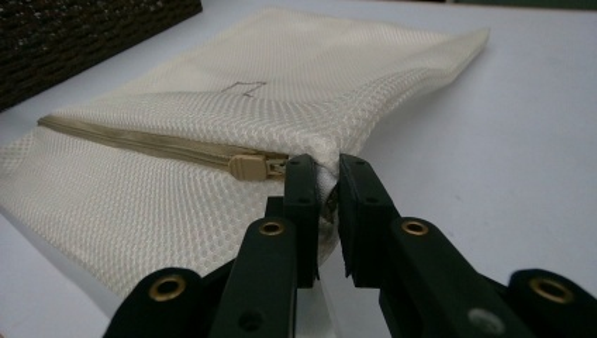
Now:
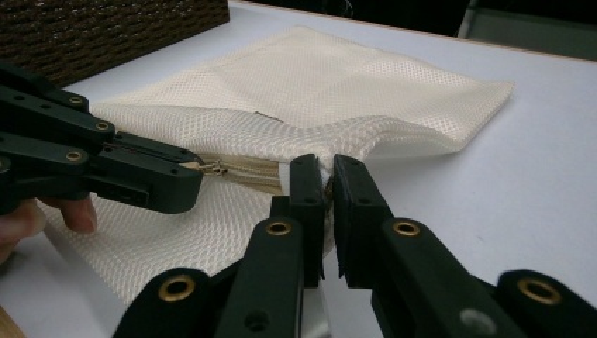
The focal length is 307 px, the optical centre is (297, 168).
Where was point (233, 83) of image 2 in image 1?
[209, 70]
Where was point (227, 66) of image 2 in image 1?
[202, 55]
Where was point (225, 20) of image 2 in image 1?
[198, 10]
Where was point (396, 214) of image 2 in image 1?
hidden
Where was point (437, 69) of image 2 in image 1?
[413, 31]
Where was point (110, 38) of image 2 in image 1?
[79, 40]
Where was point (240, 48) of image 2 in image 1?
[214, 36]
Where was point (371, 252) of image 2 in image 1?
on the gripper
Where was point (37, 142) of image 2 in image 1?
moved
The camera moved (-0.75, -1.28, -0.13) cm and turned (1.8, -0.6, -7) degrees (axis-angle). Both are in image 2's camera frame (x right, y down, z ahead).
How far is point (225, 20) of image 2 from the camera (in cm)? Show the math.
Match in image 1: (198, 10)
Lens distortion: small
Corrected for the turn = (198, 10) rotated by (-1.8, 0.6, 7) degrees = (222, 12)
Parallax in y = 12 - 20 = -8 px, too small to triangulate
Depth ~ 48.1 cm
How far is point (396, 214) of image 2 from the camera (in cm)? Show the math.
Match in image 1: hidden, so can't triangulate
Depth ~ 19.8 cm
